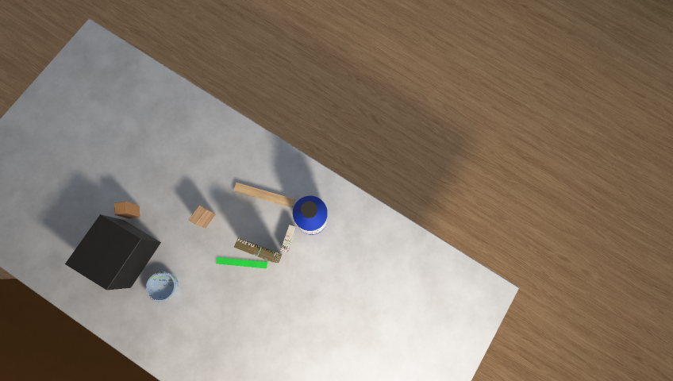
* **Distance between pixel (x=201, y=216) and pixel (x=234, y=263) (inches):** 5
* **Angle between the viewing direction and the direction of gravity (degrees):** 12
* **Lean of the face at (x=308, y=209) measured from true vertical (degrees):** 90
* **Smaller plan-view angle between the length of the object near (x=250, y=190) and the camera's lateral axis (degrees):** 16
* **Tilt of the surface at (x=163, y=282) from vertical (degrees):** 90
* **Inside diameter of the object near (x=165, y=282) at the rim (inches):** 2
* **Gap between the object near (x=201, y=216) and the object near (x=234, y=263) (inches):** 3
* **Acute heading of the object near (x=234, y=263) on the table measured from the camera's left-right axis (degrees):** 5
